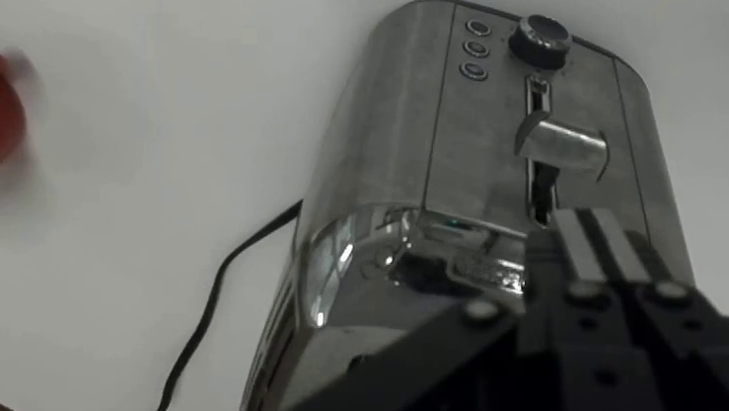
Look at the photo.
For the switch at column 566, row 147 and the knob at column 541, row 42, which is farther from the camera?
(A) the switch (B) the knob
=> B
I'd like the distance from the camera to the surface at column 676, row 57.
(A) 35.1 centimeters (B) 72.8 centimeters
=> A
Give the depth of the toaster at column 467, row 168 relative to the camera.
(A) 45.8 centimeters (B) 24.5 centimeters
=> B
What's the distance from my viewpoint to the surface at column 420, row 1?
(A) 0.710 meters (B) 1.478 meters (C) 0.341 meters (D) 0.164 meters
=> C
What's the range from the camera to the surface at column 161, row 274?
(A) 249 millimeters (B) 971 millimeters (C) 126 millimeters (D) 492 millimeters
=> D
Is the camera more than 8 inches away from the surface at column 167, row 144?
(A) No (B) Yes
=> B
